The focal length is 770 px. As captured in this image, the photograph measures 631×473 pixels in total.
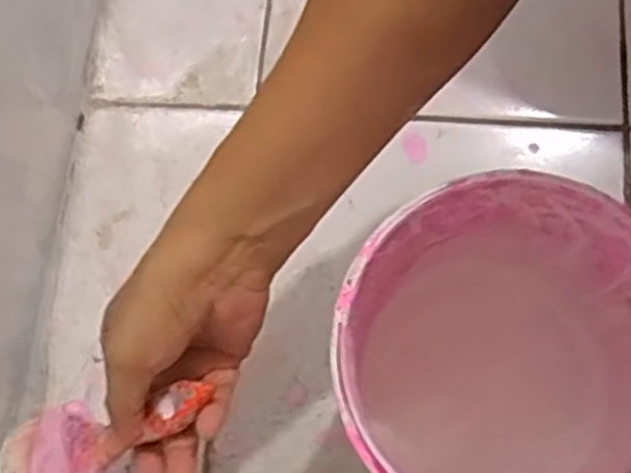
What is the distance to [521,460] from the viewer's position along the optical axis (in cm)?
53.8

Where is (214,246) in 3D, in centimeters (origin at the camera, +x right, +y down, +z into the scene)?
(-5.1, 0.5, 39.4)

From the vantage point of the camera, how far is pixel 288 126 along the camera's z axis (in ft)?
1.267

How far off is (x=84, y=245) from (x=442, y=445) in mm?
315

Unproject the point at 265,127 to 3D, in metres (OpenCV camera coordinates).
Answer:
(-0.025, -0.055, 0.391)

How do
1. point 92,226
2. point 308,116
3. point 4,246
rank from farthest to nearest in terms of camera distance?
1. point 92,226
2. point 4,246
3. point 308,116

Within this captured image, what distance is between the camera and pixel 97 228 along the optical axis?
62.1cm

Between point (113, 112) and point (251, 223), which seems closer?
point (251, 223)

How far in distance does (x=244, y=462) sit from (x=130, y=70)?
0.327 metres

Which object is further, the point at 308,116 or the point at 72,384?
the point at 72,384

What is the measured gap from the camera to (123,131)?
2.085 ft

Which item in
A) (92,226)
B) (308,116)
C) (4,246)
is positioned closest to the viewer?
(308,116)

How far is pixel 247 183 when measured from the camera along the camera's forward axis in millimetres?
392

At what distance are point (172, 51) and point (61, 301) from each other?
0.736ft

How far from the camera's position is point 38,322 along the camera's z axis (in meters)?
0.609

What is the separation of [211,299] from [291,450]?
20.0 cm

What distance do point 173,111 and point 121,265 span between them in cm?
13.7

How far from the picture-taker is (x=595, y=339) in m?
0.514

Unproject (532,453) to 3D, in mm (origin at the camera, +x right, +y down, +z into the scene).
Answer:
(154, 154, 538)

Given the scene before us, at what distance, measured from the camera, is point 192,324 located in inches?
15.57

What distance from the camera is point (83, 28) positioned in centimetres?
64.7

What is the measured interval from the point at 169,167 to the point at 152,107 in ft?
0.190

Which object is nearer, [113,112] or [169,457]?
[169,457]
